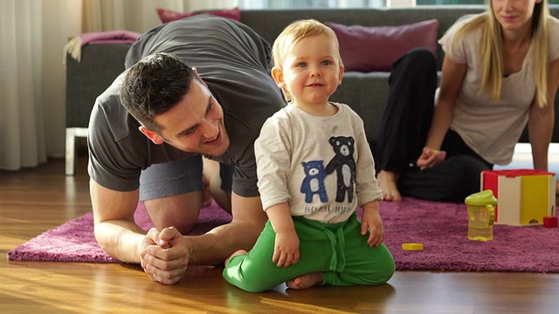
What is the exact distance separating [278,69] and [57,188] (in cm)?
165

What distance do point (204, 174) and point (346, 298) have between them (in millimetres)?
1057

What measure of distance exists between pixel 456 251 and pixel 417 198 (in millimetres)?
830

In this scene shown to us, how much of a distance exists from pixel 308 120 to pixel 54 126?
276 centimetres

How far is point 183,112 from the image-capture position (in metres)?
1.82

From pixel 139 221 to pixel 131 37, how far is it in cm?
152

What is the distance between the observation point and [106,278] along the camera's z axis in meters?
1.99

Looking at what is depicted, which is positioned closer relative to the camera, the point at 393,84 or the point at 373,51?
the point at 393,84

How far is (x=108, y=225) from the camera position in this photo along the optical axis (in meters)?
2.08

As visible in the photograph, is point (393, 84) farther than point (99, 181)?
Yes

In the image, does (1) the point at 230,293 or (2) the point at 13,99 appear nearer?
(1) the point at 230,293

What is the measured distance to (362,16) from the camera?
4.28 meters

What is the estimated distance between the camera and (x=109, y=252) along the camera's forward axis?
2096 mm

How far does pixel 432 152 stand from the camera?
2.92 m

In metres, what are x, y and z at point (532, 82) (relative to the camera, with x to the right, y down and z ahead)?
(0.80, -0.24, 2.86)

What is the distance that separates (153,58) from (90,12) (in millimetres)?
2775

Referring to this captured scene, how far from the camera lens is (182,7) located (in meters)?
4.51

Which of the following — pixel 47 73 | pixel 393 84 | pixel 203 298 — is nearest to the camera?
pixel 203 298

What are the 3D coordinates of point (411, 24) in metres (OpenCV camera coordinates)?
(0.61, -0.61, 4.13)

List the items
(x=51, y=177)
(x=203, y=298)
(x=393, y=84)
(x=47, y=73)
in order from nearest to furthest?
(x=203, y=298) → (x=393, y=84) → (x=51, y=177) → (x=47, y=73)

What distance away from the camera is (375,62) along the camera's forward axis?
4043 millimetres

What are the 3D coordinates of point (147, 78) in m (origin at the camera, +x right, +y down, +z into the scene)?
(-0.26, -0.16, 1.79)

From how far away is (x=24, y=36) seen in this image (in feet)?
13.1
